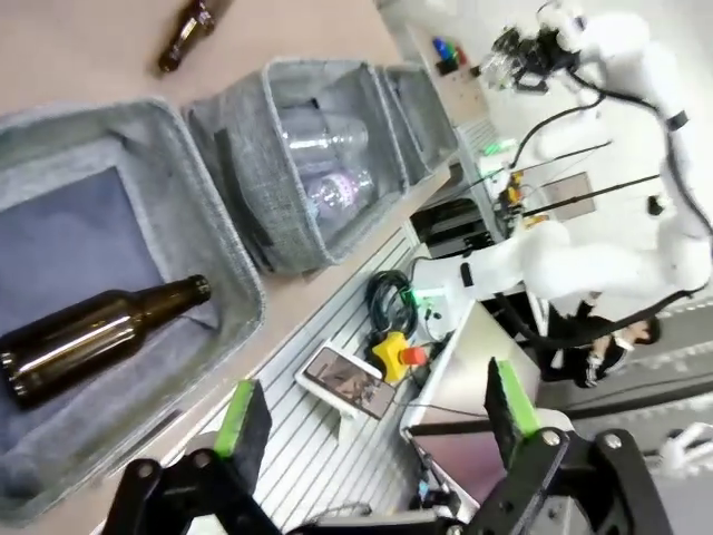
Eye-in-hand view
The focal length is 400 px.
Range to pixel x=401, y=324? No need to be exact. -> In this image, the depth of pixel x=401, y=324 is roughly 920 mm.
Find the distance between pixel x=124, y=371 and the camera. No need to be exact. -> The estimated depth of pixel x=124, y=371 from the camera is 289 mm.
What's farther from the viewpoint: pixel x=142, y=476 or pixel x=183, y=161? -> Of pixel x=142, y=476 and pixel x=183, y=161, the more distant from the viewpoint is pixel x=183, y=161.
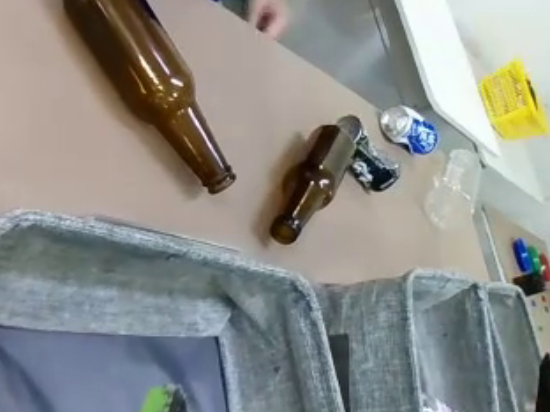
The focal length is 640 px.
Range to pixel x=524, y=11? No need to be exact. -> In this image, the depth of pixel x=524, y=11 is roughly 2486 mm.
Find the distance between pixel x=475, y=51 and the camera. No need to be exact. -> The estimated depth of pixel x=475, y=51 from the camera is 2778 mm.
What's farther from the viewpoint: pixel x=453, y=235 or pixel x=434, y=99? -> Of pixel x=453, y=235 and pixel x=434, y=99, the more distant from the viewpoint is pixel x=434, y=99.
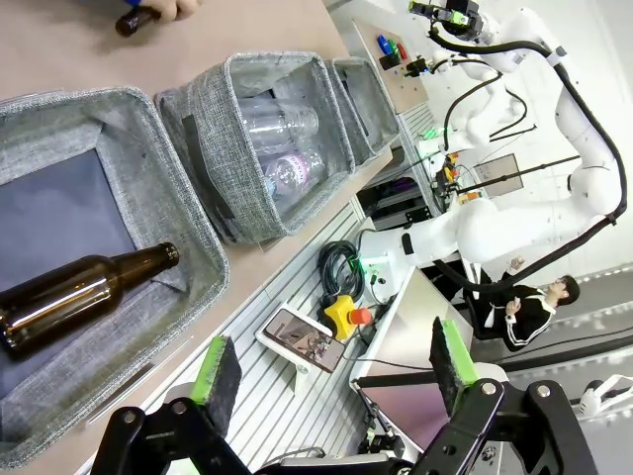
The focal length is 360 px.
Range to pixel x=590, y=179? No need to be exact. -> In this image, the depth of pixel x=590, y=179 is roughly 580 mm.
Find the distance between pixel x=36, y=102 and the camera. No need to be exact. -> The estimated depth of pixel x=36, y=102 from the camera is 197 mm.
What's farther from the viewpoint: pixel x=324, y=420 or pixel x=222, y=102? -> Of pixel x=324, y=420 and pixel x=222, y=102, the more distant from the viewpoint is pixel x=324, y=420.
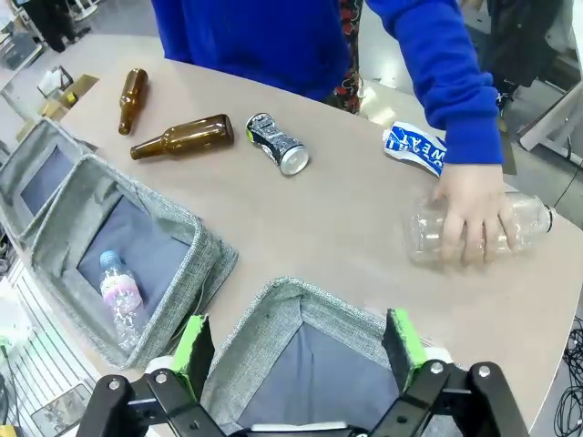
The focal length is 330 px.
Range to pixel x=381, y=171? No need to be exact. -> In this image, the depth of pixel x=381, y=171 is roughly 512 mm.
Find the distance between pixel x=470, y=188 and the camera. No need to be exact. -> The estimated depth of pixel x=470, y=188 from the camera is 364 mm.
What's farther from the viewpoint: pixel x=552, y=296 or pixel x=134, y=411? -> Of pixel x=552, y=296 and pixel x=134, y=411, the more distant from the viewpoint is pixel x=552, y=296.
